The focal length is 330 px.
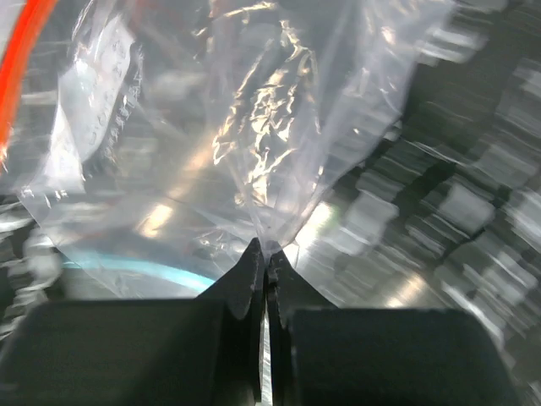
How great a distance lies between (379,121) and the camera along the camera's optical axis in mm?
247

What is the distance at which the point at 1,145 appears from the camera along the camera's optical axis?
24.9cm

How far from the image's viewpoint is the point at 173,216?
0.864ft

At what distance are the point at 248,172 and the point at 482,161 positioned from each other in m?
0.18

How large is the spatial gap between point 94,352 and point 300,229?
23.5 cm

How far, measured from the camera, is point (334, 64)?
0.24 metres

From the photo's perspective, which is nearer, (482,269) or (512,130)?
(512,130)

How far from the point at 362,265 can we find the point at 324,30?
0.18 meters

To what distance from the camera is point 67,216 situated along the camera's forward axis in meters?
0.26

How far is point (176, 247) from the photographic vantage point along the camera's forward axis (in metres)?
0.27

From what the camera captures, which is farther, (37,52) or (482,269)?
(482,269)

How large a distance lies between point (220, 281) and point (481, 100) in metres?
0.25

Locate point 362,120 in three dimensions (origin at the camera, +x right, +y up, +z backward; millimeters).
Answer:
(68, 64, -247)

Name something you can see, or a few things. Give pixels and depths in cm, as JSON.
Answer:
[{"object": "bag", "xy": [254, 127], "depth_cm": 24.7}, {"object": "zipper", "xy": [19, 76], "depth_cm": 24.1}]

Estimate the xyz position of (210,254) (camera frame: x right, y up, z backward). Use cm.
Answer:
(-4.9, -3.9, -26.6)

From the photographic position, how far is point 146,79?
0.24 metres

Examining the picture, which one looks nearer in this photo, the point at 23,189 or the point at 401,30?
the point at 401,30

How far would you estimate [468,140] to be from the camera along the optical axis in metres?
0.25
